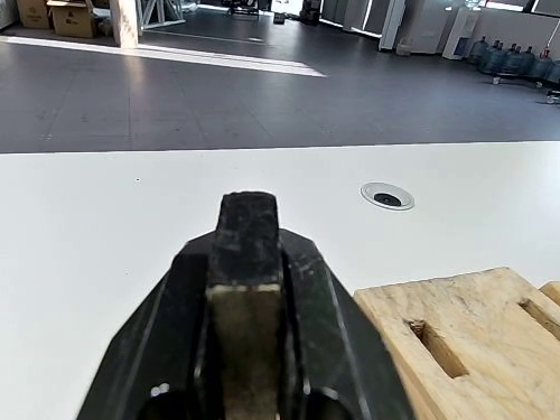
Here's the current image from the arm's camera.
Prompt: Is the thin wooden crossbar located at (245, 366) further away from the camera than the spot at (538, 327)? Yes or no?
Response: no

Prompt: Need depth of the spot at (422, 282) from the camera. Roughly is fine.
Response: 24 centimetres, roughly.

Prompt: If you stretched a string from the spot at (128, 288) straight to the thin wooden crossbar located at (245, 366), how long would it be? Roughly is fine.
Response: roughly 19 centimetres

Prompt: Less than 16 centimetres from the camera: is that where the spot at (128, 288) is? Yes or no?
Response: no

